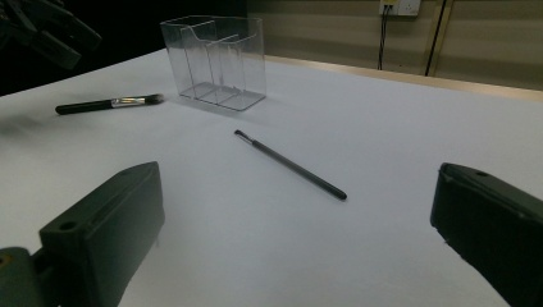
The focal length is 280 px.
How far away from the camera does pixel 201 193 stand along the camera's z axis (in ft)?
0.758

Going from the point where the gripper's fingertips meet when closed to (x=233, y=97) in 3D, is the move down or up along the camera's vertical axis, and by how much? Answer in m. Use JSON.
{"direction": "up", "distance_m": 0.075}

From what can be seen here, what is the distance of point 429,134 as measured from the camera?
279 millimetres

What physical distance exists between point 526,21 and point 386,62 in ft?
1.741

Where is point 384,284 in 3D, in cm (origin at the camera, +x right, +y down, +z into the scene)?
(6.4, 7.5, 15.6)

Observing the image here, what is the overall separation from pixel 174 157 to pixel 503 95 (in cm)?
43.9

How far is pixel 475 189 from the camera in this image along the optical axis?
0.075 metres

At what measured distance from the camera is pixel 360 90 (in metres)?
0.384

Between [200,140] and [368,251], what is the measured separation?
20.4 cm

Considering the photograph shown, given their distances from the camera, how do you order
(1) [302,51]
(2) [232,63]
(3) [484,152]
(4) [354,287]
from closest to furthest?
(4) [354,287] → (3) [484,152] → (2) [232,63] → (1) [302,51]

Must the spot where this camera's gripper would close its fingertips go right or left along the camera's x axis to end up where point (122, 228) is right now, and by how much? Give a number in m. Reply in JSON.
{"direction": "left", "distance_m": 0.043}

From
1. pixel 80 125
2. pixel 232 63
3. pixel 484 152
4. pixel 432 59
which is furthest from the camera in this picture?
pixel 432 59

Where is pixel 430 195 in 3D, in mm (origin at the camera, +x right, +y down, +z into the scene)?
(122, 32, 211)

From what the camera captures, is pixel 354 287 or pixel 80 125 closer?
pixel 354 287

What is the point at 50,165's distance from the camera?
0.282 meters

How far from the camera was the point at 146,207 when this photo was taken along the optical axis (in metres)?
0.074

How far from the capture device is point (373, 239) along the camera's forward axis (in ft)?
0.596

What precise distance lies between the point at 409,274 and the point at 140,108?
0.371 meters

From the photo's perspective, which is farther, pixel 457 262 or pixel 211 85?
pixel 211 85

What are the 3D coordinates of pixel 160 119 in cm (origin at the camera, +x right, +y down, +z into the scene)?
(-14.0, -4.2, 35.2)

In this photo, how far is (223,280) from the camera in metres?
0.166

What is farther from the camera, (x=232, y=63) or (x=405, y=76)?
(x=405, y=76)

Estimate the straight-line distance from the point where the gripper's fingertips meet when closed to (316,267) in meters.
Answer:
0.087

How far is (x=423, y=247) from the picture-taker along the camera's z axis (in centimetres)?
17.4

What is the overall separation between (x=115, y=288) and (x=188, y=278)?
0.386 ft

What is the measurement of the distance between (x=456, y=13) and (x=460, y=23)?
4.6 centimetres

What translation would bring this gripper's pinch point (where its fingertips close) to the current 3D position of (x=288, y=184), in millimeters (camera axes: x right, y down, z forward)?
(6, 20, 121)
